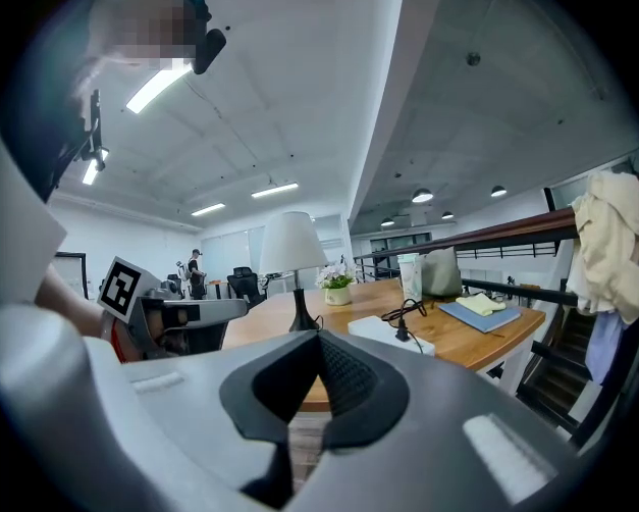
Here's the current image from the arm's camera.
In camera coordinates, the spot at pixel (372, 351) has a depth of 0.070 m.
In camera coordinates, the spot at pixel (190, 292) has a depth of 3.972 m.
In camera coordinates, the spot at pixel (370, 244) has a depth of 6.041 m.
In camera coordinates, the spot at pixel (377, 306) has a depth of 0.572 m.
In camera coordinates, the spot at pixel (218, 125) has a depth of 2.061 m.
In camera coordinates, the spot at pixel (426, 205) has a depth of 5.367 m.
